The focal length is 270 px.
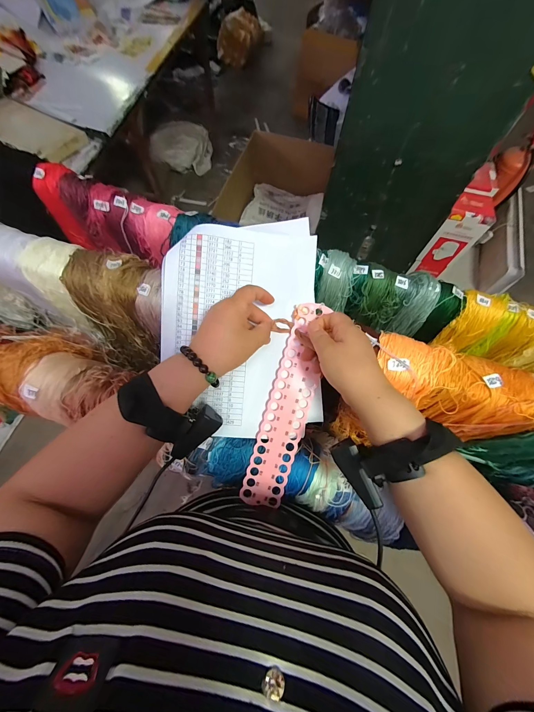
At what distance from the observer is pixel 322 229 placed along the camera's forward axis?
1.045 meters

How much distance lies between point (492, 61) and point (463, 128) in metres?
0.116

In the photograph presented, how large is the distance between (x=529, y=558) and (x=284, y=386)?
27.7 cm

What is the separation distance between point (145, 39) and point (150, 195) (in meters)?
0.873

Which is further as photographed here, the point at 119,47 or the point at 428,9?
the point at 119,47

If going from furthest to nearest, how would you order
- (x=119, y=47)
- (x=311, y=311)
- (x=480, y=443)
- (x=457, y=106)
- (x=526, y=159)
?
(x=119, y=47), (x=526, y=159), (x=457, y=106), (x=480, y=443), (x=311, y=311)

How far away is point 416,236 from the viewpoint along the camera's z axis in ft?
3.193

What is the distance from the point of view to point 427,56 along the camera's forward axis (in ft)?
1.917

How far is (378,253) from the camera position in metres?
1.074

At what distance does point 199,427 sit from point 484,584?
0.982 ft

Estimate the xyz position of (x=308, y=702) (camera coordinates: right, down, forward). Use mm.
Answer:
(25, 206, 159)

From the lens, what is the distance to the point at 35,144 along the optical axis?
1.096 meters

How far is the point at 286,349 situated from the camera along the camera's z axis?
38.3 cm

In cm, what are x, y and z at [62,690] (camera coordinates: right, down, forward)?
(-10.8, 17.6, 14.1)

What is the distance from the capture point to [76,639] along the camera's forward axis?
0.161 metres

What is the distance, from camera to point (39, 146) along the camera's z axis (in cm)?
109.5

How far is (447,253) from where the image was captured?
1.014 m

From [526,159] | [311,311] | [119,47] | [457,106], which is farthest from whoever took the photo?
[119,47]

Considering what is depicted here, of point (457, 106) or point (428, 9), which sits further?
point (457, 106)

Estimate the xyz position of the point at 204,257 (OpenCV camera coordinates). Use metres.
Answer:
(-0.087, -0.137, 0.372)

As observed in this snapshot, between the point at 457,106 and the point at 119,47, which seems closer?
the point at 457,106

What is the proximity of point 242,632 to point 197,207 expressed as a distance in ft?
7.495

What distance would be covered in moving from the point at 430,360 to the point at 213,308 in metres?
0.304
